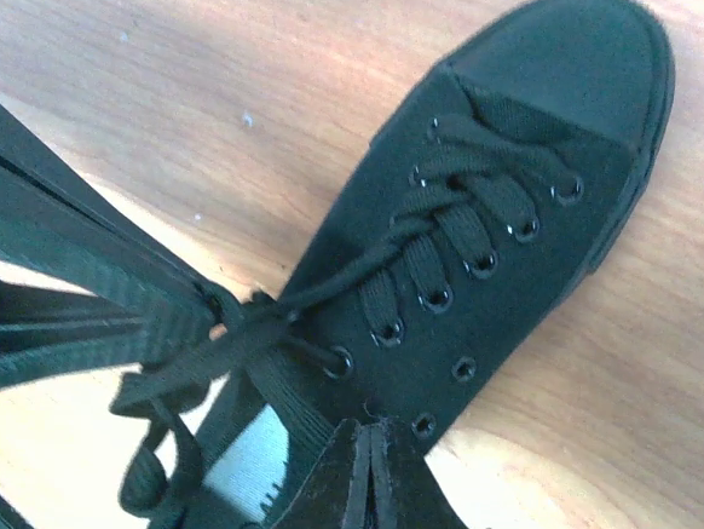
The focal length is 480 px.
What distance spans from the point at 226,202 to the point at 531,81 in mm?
134

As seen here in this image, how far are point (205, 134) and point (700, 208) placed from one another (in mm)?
207

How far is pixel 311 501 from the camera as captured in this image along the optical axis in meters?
0.061

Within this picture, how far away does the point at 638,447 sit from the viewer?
6.14 inches

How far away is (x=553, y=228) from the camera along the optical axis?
13.5 cm

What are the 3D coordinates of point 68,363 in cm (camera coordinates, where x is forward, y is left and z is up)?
(11.2, 6.7, -2.3)

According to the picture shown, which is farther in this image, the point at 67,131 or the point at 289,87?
the point at 67,131

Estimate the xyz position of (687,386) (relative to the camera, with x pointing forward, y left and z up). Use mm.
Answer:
(156, -114, -42)

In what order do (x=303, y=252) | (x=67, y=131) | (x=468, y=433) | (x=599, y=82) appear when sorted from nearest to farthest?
1. (x=599, y=82)
2. (x=468, y=433)
3. (x=303, y=252)
4. (x=67, y=131)

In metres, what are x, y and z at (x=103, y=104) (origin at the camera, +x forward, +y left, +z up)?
(0.244, 0.126, 0.081)

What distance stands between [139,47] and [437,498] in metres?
0.261

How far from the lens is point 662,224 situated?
6.57 inches

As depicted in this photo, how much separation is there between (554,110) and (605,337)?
0.081 m

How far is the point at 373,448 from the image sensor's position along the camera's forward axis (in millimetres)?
79

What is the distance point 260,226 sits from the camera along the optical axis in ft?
0.683

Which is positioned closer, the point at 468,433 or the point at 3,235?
the point at 3,235

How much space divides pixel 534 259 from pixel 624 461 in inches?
3.25

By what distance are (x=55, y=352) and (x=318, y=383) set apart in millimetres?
62

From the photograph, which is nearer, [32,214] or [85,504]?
[32,214]

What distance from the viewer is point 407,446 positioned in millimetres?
76

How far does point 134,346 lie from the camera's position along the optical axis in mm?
115

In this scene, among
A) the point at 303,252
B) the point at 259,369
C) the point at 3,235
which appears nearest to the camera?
the point at 3,235

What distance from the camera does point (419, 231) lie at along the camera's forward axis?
136 mm
